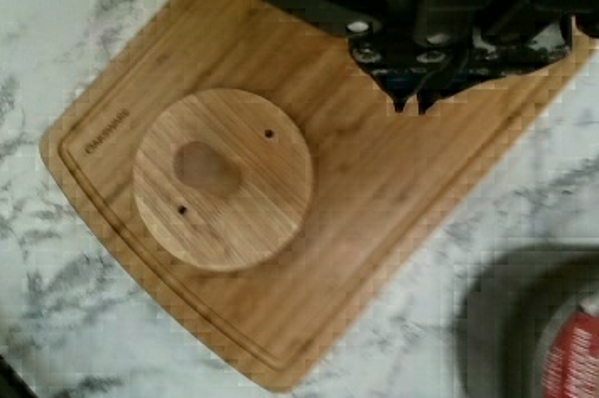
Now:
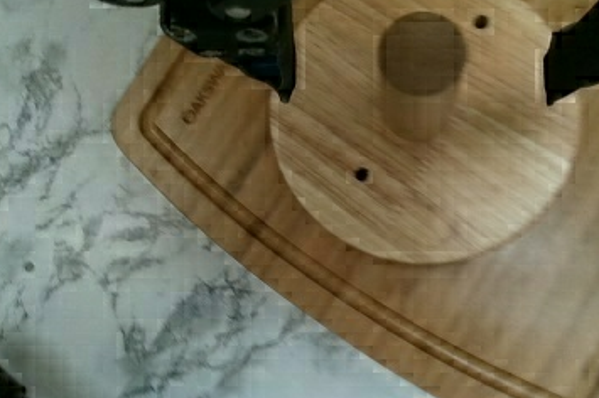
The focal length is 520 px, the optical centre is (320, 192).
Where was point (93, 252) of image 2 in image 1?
[17, 221]
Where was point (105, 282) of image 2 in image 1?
[22, 243]
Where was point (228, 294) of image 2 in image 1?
[98, 264]
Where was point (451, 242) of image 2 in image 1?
[224, 259]
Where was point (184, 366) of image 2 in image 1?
[64, 305]
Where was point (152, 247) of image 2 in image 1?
[55, 225]
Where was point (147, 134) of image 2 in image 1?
[62, 154]
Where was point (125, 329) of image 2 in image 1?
[30, 275]
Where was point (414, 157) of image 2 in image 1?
[214, 206]
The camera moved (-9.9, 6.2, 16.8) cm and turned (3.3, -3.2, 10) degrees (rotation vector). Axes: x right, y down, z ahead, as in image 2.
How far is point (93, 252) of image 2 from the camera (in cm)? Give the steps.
Same point in image 1: (17, 221)
Lens distortion: small
With the camera's turn undone = (17, 221) rotated by (-3.3, 3.2, -10) degrees = (64, 298)
Disparity in y = 298 − 252 = 46 px
Pixels from centre = 298 − 192 = 106 px
Depth = (focal length × move down − pixels from centre × move ahead) ÷ disparity = (520 × 6.2 − 106 × 16.8) ÷ 46 = (3224 − 1780.8) ÷ 46 = 1443.2 ÷ 46 = 31.4 cm
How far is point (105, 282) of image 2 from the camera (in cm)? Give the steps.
Same point in image 1: (22, 243)
Lens distortion: small
With the camera's turn undone = (22, 243) rotated by (-3.3, 3.2, -10) degrees = (72, 319)
Disparity in y = 319 − 282 = 37 px
Pixels from centre = 319 − 192 = 127 px
Depth = (focal length × move down − pixels from centre × move ahead) ÷ disparity = (520 × 6.2 − 127 × 16.8) ÷ 37 = (3224 − 2133.6) ÷ 37 = 1090.4 ÷ 37 = 29.5 cm
